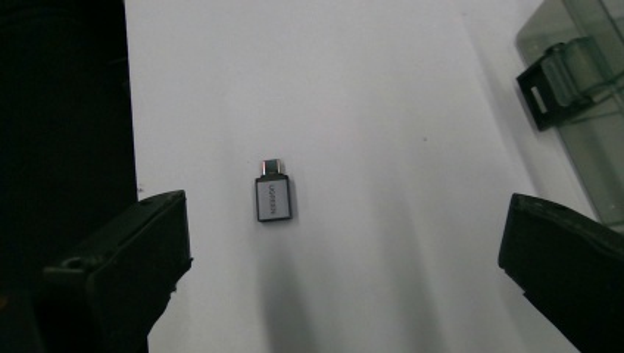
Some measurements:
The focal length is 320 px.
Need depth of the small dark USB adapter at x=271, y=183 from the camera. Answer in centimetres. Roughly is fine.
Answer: 14
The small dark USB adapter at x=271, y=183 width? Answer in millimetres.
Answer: 14
